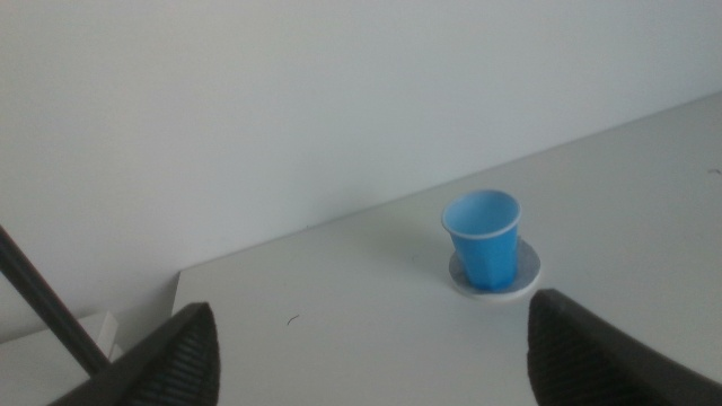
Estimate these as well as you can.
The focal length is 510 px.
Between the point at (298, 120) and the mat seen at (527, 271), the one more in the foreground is the mat seen at (527, 271).
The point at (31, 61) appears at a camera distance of 20 inches.
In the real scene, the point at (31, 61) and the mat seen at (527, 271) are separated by 21 inches, point to point.
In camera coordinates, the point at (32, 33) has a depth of 20 inches.
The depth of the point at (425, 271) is 22 inches.
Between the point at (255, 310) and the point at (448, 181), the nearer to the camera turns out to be the point at (255, 310).
